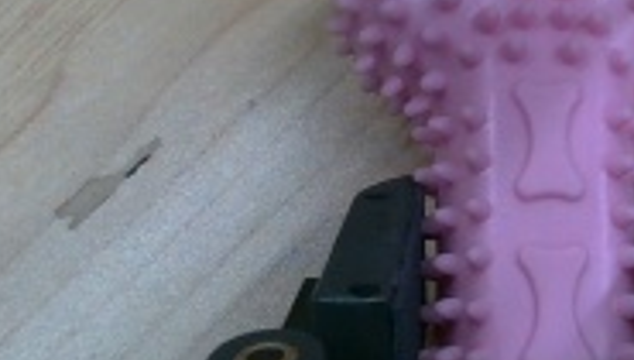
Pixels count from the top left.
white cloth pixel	no white cloth visible
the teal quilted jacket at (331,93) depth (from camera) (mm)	teal quilted jacket not visible
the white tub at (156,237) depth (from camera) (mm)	not in frame
